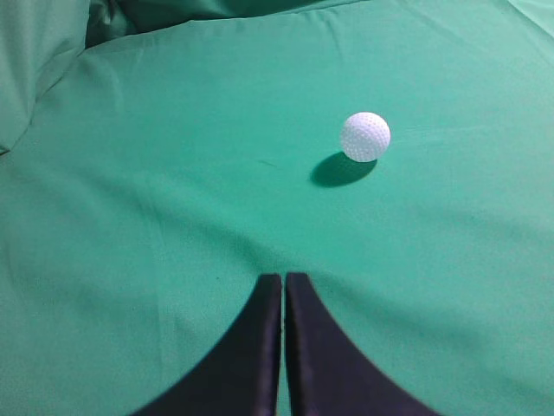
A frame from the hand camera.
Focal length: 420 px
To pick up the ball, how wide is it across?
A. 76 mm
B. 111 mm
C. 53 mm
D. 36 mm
D. 36 mm
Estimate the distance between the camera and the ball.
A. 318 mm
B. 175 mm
A. 318 mm
